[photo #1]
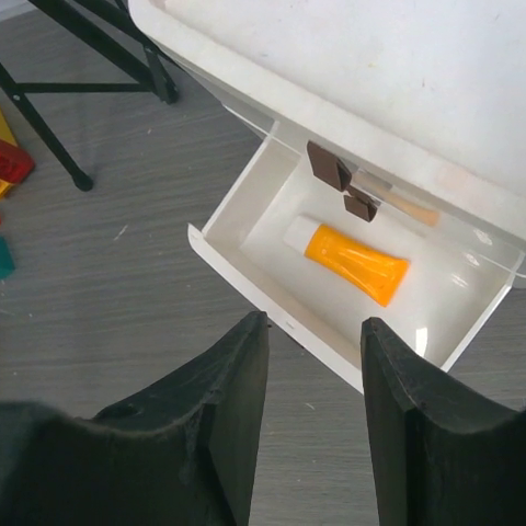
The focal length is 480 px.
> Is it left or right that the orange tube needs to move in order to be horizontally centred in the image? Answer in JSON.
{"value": "left"}
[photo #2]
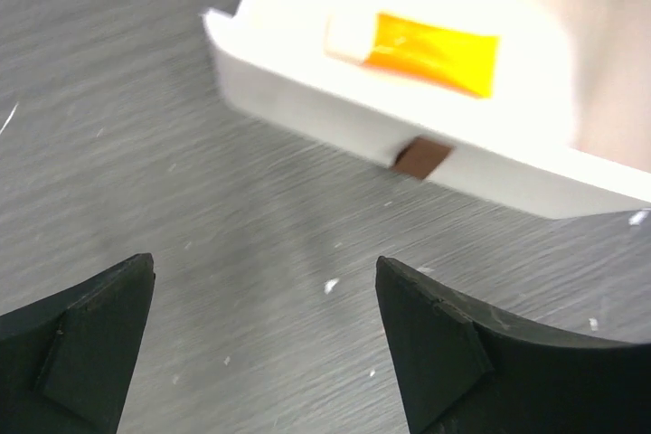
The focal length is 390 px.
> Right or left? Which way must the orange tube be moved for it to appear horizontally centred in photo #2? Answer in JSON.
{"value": "left"}
